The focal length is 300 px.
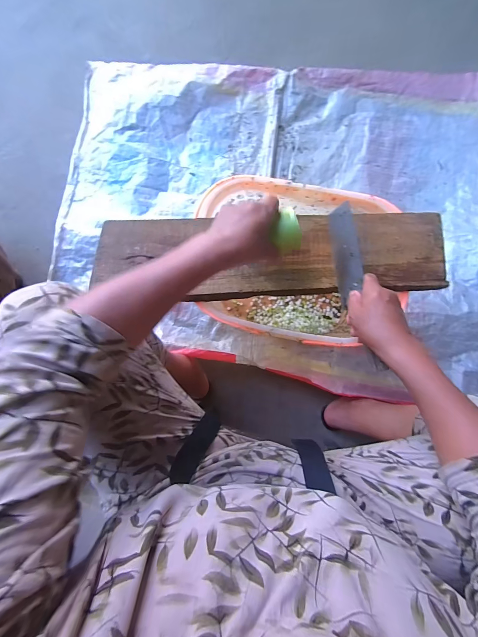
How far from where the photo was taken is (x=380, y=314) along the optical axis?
1.321 feet

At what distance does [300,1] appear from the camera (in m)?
0.852

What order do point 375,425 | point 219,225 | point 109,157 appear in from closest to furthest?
point 219,225 < point 375,425 < point 109,157

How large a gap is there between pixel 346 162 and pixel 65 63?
87.8 centimetres

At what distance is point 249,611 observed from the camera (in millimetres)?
181

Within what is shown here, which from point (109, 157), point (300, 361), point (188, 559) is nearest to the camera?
point (188, 559)

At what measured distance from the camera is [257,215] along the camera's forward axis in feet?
1.213

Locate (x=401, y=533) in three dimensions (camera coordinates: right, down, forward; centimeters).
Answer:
(20.2, 26.7, 37.0)

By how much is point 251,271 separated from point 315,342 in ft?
0.580

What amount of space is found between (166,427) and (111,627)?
238mm

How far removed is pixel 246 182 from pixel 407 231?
1.018 ft

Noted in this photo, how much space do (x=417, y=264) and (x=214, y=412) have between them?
1.761 ft

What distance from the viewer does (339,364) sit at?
0.720m

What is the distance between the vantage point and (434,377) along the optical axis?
35.8cm

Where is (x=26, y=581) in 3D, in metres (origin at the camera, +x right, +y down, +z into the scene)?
(-0.109, 0.135, 0.153)

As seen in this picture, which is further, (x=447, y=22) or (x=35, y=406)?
(x=447, y=22)

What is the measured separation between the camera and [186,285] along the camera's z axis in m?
0.317

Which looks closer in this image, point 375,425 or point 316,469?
point 316,469

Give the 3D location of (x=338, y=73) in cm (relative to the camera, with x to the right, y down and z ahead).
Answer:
(27.7, -68.5, 83.3)

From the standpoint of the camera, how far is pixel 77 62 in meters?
0.882

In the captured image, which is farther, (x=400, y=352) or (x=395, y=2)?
(x=395, y=2)

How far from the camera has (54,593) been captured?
16.9 cm

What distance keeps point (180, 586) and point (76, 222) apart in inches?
33.75
